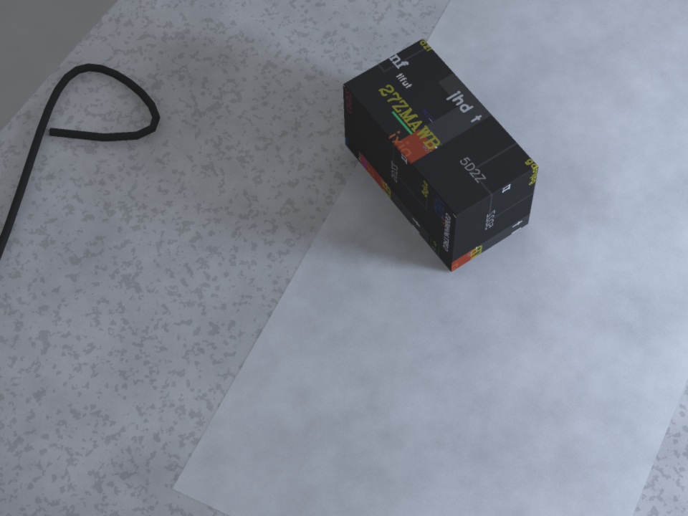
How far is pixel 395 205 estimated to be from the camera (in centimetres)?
98.7

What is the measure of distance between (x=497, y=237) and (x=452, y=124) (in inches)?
3.42

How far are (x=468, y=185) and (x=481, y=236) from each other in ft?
0.165

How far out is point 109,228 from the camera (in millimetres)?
985

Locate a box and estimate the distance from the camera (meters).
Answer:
(438, 154), 0.920 meters

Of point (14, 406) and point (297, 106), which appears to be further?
point (297, 106)

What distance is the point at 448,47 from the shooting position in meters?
1.054

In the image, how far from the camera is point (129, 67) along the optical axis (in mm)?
1052

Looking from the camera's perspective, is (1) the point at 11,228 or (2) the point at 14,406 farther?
(1) the point at 11,228

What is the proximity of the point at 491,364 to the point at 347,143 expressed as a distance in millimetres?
194

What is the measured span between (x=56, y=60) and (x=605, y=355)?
1.476m

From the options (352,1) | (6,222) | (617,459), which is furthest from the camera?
(352,1)

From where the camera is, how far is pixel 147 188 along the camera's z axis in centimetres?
100.0

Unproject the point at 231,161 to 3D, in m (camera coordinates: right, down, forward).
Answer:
(-0.080, -0.069, 1.010)

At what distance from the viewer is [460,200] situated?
2.962 feet

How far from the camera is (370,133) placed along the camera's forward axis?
3.132ft

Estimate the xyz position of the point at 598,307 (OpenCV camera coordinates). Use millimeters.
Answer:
(170, 33, 947)

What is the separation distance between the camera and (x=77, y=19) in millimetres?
2255
